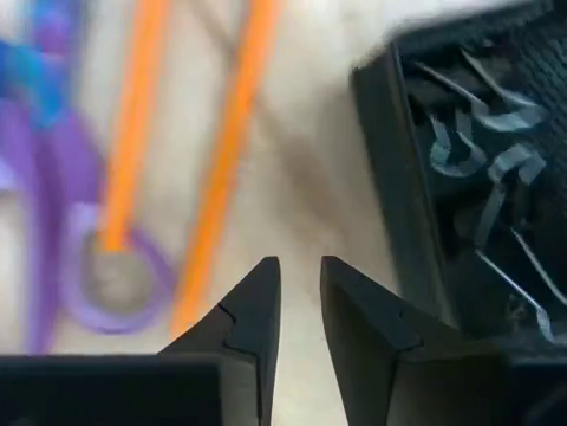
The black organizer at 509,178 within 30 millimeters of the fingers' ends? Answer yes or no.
no
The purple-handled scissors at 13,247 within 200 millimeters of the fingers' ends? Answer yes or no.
yes
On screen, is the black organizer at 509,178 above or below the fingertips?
above
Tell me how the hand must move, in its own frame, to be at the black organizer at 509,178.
right: 72 millimeters, then up: 21 millimeters, then forward: 31 millimeters
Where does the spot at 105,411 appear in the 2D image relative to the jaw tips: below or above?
below
